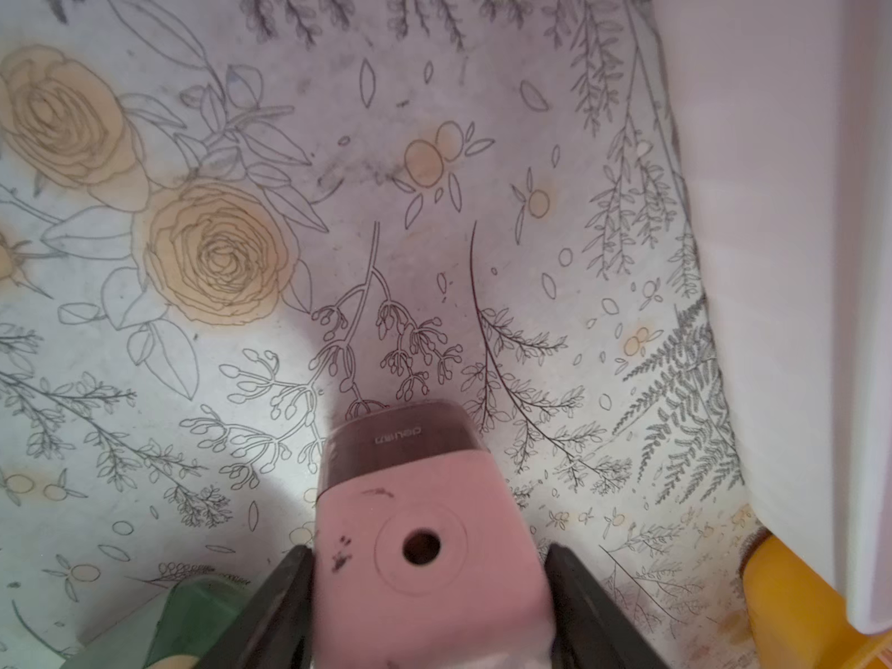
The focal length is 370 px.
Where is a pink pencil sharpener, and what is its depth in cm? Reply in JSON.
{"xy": [432, 591], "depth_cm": 8.5}
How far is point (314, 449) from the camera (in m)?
0.142
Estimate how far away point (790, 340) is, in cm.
13.8
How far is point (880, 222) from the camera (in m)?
0.086
